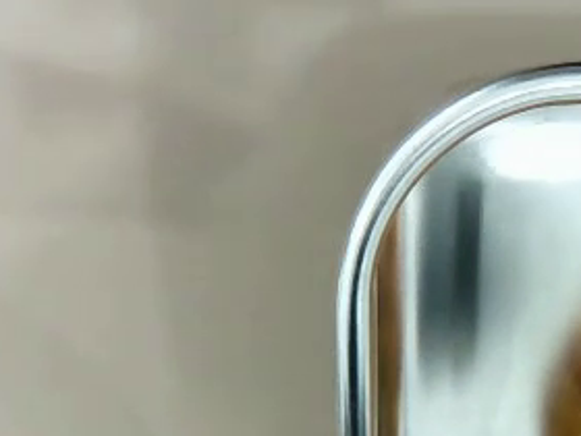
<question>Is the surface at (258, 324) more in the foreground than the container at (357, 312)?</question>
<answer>No.</answer>
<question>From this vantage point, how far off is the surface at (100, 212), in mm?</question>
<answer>190 millimetres.</answer>
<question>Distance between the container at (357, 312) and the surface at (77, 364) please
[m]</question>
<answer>0.116 metres.</answer>
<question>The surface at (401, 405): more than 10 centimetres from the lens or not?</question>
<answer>Yes.</answer>
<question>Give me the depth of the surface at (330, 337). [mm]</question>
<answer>192 millimetres.</answer>
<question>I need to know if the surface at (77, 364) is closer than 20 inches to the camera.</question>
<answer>Yes.</answer>
